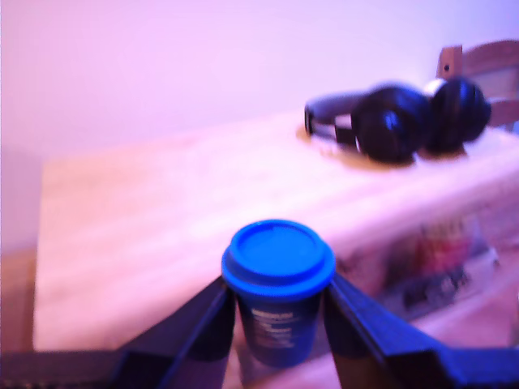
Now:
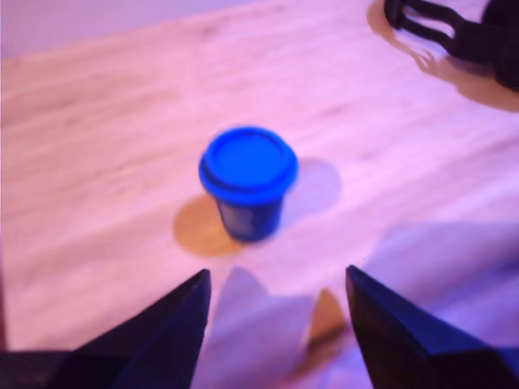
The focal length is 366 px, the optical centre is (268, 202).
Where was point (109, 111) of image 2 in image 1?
[118, 185]
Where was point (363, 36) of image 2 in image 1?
[290, 142]
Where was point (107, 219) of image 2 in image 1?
[109, 232]
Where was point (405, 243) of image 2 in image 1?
hidden
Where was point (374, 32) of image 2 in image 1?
[297, 140]
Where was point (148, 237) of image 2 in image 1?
[133, 239]
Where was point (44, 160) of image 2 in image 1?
[74, 209]
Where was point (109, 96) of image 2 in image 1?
[119, 178]
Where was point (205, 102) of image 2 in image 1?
[181, 178]
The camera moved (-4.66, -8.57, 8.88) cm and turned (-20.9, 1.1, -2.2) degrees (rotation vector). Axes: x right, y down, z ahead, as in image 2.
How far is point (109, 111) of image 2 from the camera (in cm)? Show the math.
In image 1: (118, 185)
Lens distortion: small
Without the rotation = (118, 185) rotated by (20.9, -1.1, 2.2) degrees = (99, 35)
Shift in y = 35 - 111 = -76 px
Pixels from centre = 35 - 202 = -167 px
Depth = (focal length * move down - pixels from centre * move ahead) / shift = (366 * (-8.57) - (-167) * 8.88) / (-76) = (-3136.62 - (-1482.96)) / (-76) = -1653.66 / (-76) = 21.8 cm
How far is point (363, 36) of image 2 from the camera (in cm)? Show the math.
In image 1: (290, 142)
Lens distortion: small
Without the rotation = (290, 142) rotated by (20.9, -1.1, 2.2) degrees = (291, -10)
Shift in x = 291 - 363 = -72 px
Pixels from centre = 291 - 268 = 23 px
Depth = (focal length * move right - pixels from centre * move ahead) / shift = (366 * (-4.66) - 23 * 8.88) / (-72) = (-1705.56 - 204.24) / (-72) = -1909.8 / (-72) = 26.5 cm
